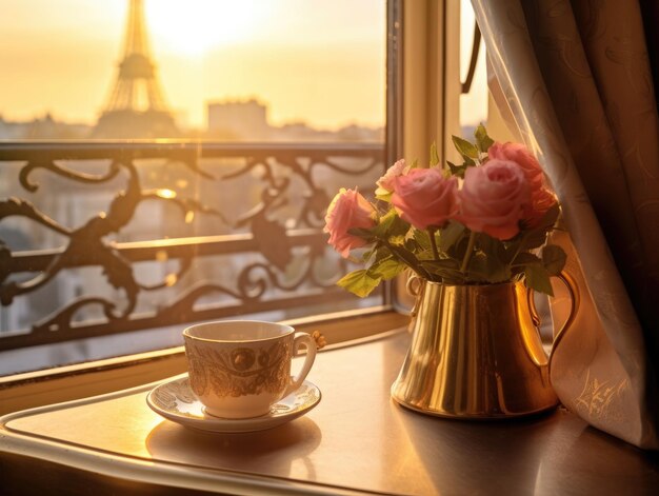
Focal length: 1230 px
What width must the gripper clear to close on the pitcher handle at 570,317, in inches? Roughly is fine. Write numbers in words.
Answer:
two inches
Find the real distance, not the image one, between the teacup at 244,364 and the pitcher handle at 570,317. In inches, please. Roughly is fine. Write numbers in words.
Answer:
eleven inches
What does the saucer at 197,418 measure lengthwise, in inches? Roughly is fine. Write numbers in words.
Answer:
six inches
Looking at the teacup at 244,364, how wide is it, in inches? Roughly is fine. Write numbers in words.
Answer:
four inches
